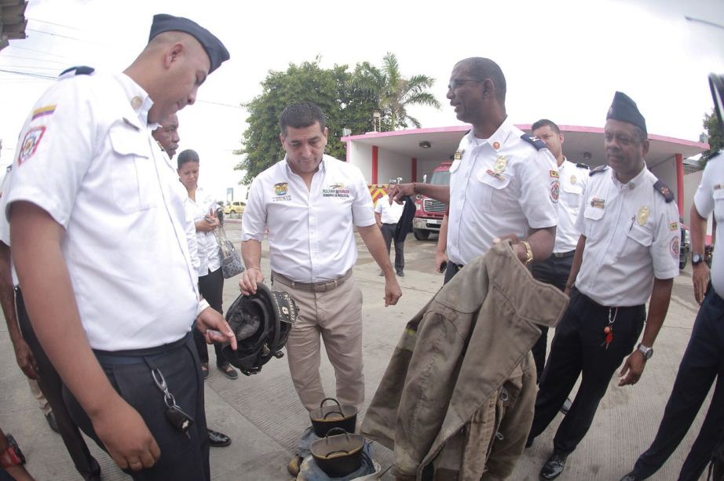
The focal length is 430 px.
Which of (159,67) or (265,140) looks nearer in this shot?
(159,67)

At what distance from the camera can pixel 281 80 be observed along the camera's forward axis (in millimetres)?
23422

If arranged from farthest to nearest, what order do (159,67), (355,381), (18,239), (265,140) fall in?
(265,140) > (355,381) > (159,67) > (18,239)

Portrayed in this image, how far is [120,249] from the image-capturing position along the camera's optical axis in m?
1.10

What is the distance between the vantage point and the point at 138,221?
44.6 inches

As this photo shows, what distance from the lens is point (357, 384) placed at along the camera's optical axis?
9.39 feet

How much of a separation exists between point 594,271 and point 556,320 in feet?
5.21

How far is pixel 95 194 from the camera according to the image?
1.07 meters

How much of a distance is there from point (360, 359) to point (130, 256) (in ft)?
6.49

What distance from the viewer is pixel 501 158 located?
7.77 ft

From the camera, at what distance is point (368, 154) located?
691 inches

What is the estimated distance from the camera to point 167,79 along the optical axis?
4.15 ft

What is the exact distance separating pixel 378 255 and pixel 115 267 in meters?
2.04

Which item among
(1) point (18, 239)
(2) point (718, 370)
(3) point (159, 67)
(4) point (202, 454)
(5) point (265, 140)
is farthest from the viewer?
(5) point (265, 140)

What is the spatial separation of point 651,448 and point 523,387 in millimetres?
1574

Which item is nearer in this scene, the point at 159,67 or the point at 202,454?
the point at 159,67

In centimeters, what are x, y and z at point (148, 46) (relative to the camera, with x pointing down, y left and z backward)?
(-58, 63, -128)

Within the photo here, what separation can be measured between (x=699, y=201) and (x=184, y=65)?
9.47ft

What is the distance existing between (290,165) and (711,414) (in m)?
2.70

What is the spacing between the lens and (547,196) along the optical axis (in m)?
2.25

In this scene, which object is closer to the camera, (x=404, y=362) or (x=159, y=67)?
(x=159, y=67)

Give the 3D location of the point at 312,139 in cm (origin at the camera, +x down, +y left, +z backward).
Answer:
(-62, 30, -263)

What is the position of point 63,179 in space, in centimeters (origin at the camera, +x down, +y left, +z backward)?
(-14, 68, -99)
